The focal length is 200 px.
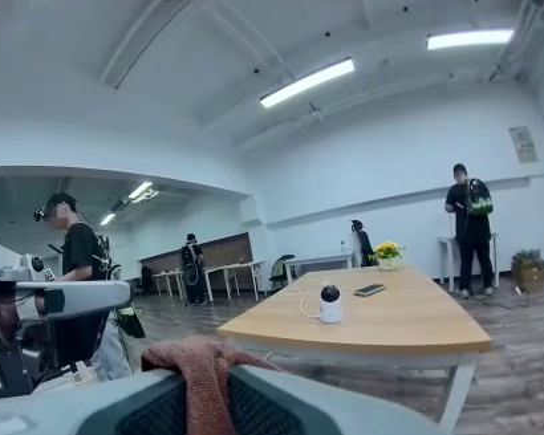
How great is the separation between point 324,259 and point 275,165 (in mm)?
2158

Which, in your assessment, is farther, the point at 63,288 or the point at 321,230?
the point at 321,230

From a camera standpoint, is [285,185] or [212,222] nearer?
[285,185]

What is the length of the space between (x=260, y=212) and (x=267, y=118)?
179.1 centimetres

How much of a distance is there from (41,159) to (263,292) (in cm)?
416.4

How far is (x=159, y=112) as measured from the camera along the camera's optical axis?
97.84 inches

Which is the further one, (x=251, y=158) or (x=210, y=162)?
(x=251, y=158)

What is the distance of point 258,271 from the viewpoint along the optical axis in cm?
401.2

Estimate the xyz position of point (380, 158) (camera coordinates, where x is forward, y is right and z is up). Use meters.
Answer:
(3.355, 1.797, 1.008)

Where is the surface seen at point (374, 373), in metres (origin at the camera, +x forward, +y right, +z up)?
(1.194, 0.843, -1.077)

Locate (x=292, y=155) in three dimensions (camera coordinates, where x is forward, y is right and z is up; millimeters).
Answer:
(3977, 409, 1177)

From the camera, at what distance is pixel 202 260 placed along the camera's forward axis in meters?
4.11

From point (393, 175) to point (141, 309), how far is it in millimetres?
5786

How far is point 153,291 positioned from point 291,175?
494.7cm

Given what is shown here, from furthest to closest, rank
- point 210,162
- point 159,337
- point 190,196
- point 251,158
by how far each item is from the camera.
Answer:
point 190,196, point 251,158, point 210,162, point 159,337

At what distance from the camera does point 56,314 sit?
0.271ft

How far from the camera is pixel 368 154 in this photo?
135.26 inches

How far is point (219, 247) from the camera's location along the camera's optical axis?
470.6 cm

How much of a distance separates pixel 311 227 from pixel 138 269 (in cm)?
506.0

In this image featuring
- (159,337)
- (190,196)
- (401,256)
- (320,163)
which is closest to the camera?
(401,256)

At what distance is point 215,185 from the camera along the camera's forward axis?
10.283 ft

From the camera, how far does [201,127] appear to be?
321.5 cm

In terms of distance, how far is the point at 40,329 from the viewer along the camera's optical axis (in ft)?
0.26
